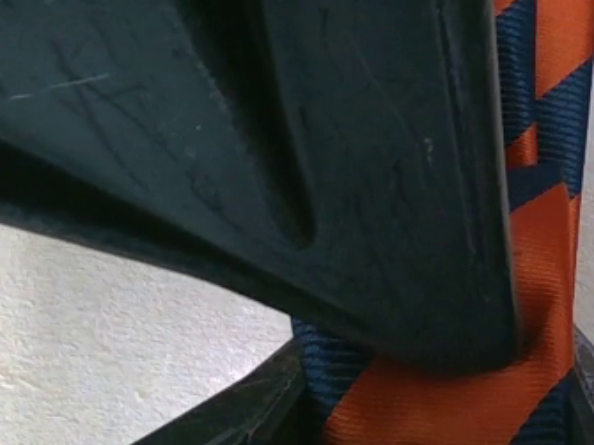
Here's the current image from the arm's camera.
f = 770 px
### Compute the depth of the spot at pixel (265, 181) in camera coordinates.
8.2 cm

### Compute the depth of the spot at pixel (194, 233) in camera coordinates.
8.9 cm

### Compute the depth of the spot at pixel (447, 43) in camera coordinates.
6.5 cm

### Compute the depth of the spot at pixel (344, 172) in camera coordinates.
8.0 cm

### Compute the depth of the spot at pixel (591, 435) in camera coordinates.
8.3 cm

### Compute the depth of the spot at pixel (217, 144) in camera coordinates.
7.9 cm

